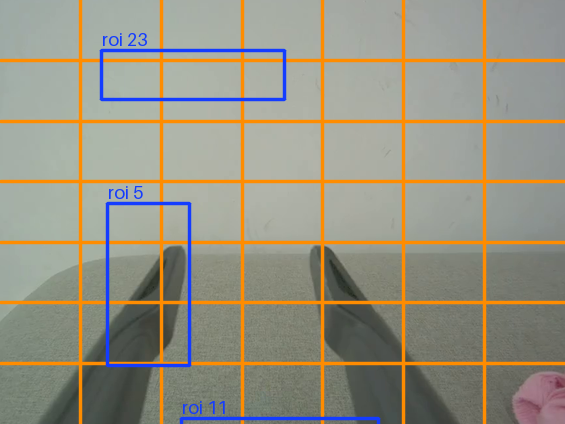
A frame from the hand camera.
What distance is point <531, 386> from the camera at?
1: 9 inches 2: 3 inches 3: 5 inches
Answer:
1
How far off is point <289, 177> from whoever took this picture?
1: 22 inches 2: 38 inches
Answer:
1
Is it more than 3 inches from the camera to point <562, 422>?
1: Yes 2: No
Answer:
1
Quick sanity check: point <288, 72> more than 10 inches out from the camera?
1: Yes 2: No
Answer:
1
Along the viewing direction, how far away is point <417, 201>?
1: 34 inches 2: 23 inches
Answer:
2
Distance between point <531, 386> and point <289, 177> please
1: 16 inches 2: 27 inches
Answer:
1
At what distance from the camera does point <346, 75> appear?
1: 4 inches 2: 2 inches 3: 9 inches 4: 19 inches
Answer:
4
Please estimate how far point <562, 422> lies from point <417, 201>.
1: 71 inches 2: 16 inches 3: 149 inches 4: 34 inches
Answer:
2
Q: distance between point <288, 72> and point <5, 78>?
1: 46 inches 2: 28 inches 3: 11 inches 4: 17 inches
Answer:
4
